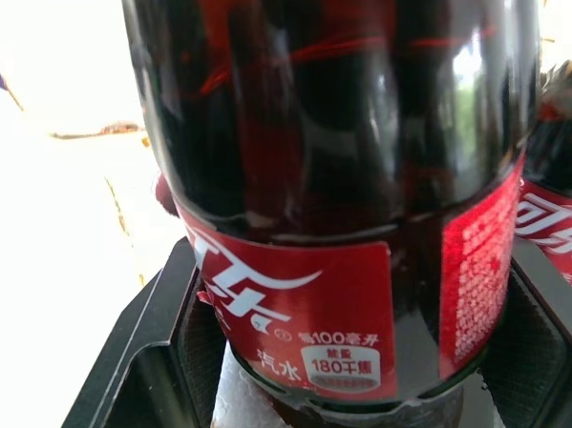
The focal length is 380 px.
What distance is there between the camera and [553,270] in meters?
0.07

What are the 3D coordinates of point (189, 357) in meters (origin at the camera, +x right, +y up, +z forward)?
(-0.016, -0.024, 0.062)

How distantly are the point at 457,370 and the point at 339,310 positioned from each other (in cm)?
2.6

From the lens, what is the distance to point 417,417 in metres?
0.07

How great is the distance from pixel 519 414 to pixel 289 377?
0.132 feet

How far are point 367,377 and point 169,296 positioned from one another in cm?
3.5

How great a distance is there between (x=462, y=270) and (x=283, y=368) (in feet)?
0.10

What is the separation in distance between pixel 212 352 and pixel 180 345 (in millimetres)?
12

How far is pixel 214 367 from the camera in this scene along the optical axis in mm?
70

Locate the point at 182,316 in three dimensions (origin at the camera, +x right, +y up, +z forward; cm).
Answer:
(-1.7, -1.7, 6.1)

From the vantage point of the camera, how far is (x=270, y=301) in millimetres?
54

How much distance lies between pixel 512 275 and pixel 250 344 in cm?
4.6

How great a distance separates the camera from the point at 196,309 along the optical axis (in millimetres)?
63

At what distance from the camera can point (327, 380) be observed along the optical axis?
58mm

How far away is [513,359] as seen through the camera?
0.07m

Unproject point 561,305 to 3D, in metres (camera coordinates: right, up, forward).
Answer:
(0.043, -0.014, 0.059)

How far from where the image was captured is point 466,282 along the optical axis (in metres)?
0.05

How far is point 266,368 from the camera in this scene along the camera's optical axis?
0.06 m
